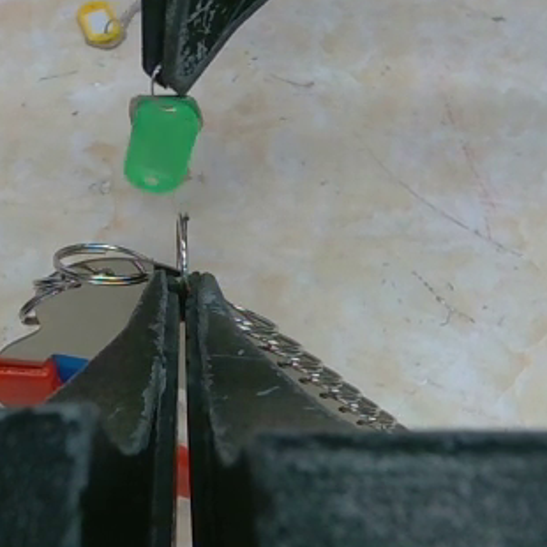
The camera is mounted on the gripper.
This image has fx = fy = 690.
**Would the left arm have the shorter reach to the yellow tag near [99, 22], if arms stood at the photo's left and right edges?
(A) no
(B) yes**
(B) yes

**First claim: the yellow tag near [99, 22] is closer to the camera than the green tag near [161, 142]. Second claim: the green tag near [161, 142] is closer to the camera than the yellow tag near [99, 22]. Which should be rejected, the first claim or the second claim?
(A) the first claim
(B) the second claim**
(A) the first claim

